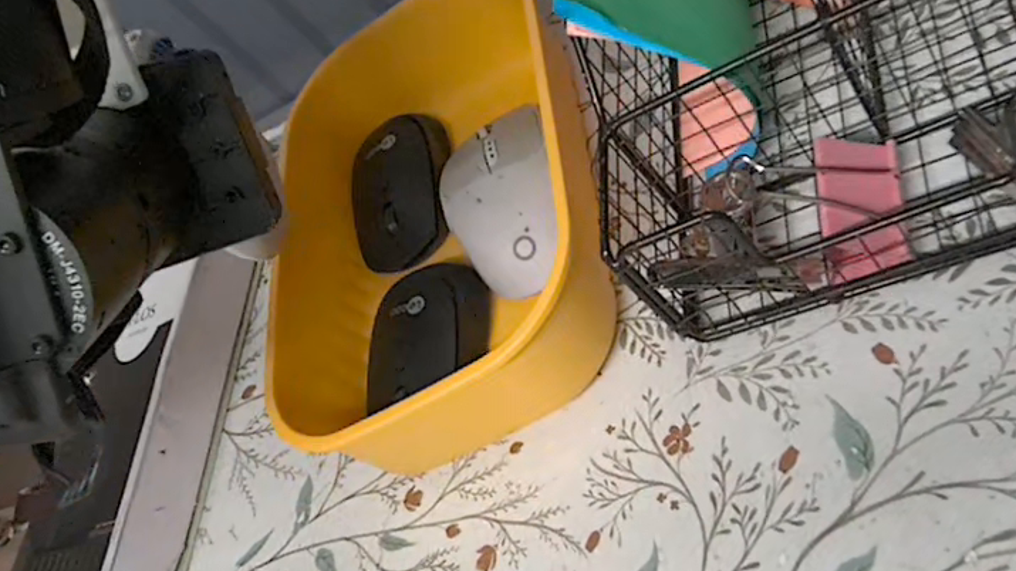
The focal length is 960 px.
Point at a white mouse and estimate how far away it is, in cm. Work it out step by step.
Position in the image: (500, 173)
Edges: (490, 125), (509, 298)
Span in pixels = √((509 - 490)² + (298 - 125)²) = 174 px
Actual span ≈ 8.3 cm
Distance from the camera = focal length × actual span / span in pixels = 960 × 8.3 / 174 = 45.8 cm
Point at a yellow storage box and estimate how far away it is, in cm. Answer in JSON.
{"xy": [463, 56], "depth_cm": 53.0}
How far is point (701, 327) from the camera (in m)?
0.400
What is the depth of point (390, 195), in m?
0.513
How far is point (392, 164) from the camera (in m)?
0.518
